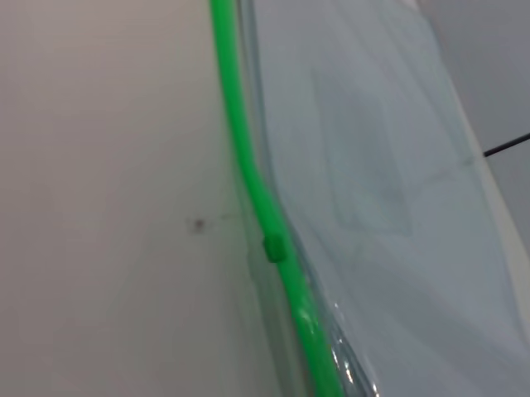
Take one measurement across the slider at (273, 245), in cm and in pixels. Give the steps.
Physical span ~ 1.3 cm
Opposite edges: (270, 235), (278, 262)
Apparent span = sqrt((278 - 270)**2 + (262 - 235)**2) = 28 px
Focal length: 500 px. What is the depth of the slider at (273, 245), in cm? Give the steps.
Depth = focal length * physical span / apparent span = 500 * 1.3 / 28 = 23.2 cm
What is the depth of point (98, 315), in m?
0.165
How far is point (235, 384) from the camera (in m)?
0.189
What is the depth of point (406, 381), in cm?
25.1
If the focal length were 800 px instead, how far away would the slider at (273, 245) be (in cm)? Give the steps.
Depth = focal length * physical span / apparent span = 800 * 1.3 / 28 = 37.1 cm
